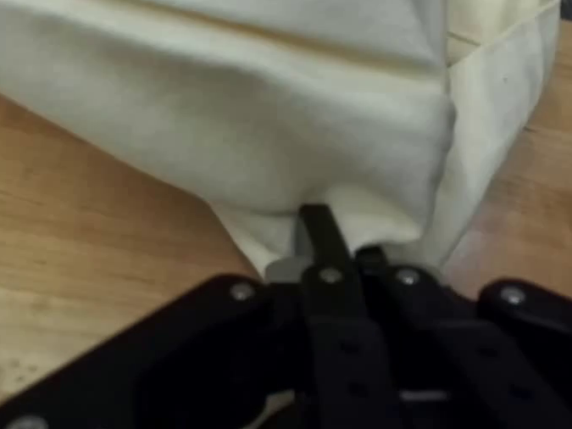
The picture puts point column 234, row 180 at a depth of 158 mm.
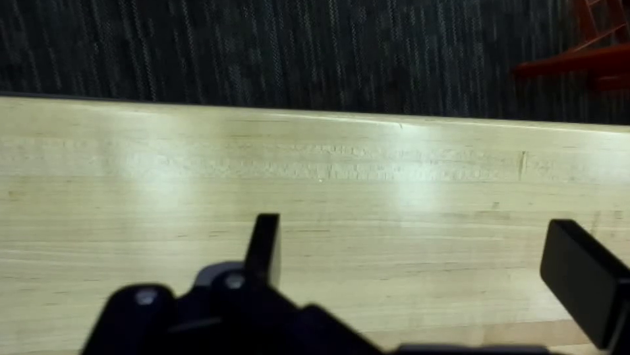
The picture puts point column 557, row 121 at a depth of 1452 mm.
